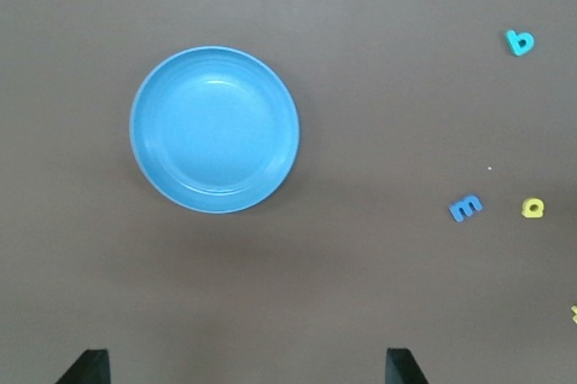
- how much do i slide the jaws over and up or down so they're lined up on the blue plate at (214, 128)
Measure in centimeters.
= 6.9 left / 9.1 up
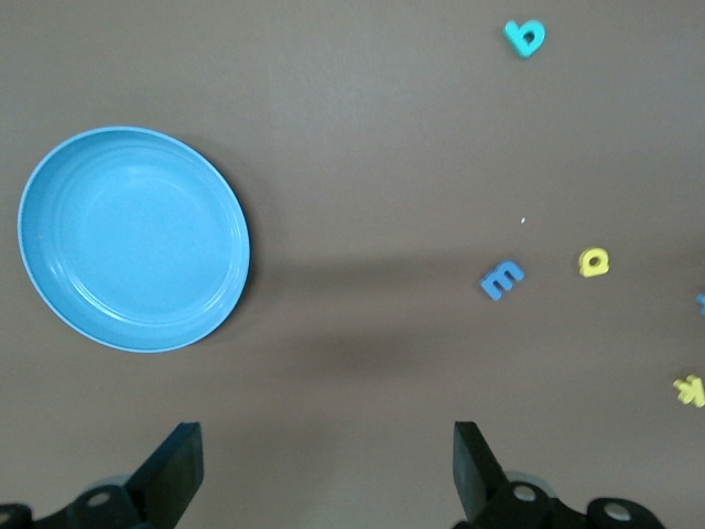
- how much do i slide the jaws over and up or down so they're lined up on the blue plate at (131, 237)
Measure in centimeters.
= 19.2 left / 7.1 up
